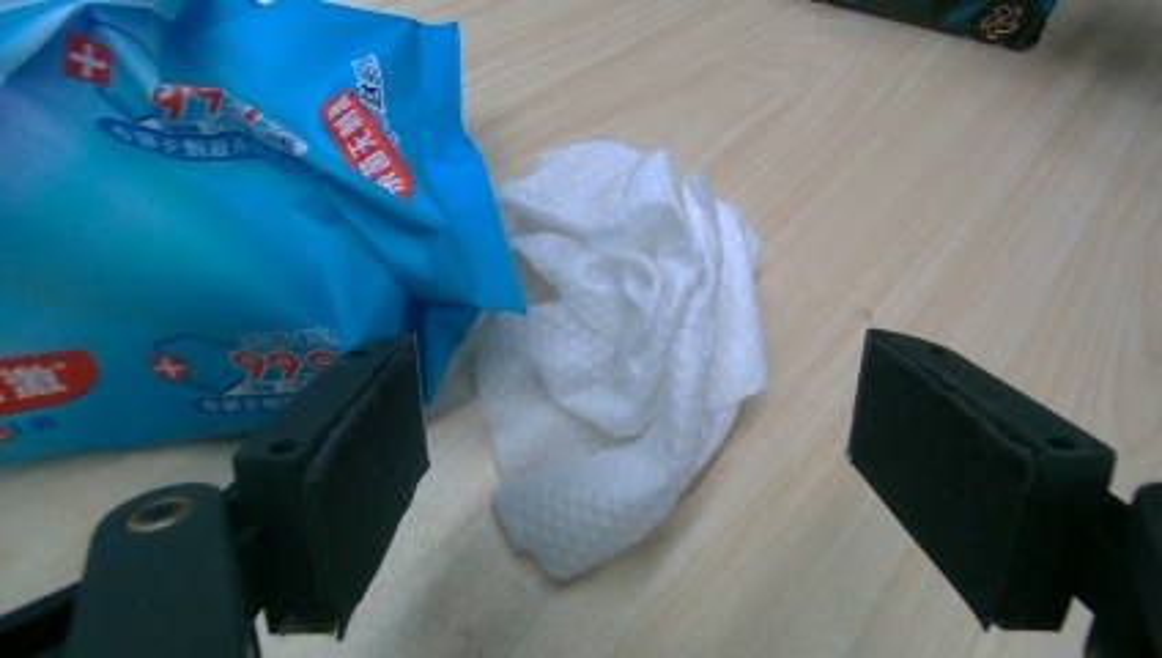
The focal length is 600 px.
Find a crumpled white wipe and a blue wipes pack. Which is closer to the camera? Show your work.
Crumpled white wipe: pixel (623, 344), depth ≈ 14.9 cm
Blue wipes pack: pixel (206, 220), depth ≈ 10.7 cm
Comparison: 10.7 < 14.9
Answer: blue wipes pack
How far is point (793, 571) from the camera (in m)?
0.143
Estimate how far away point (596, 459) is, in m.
0.144
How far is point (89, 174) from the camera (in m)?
0.098
